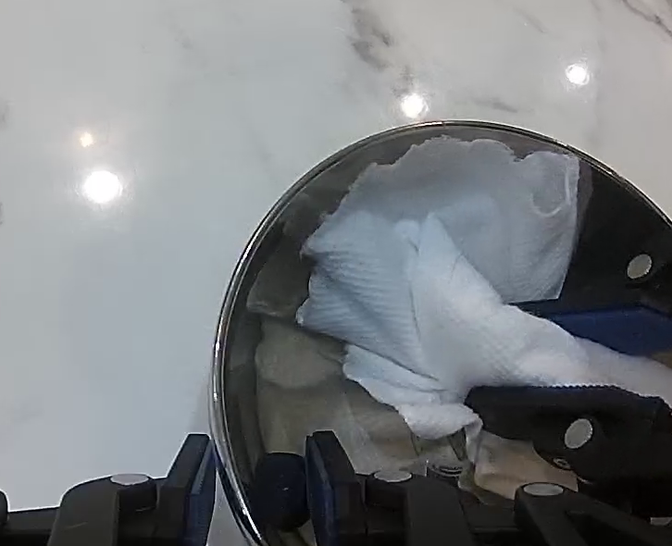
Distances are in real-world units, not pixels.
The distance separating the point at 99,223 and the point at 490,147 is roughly 12 cm.
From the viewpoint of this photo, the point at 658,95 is 30 cm away.
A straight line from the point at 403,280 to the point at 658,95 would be 21 cm long.
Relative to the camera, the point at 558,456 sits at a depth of 15 cm.
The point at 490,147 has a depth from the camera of 17 cm.
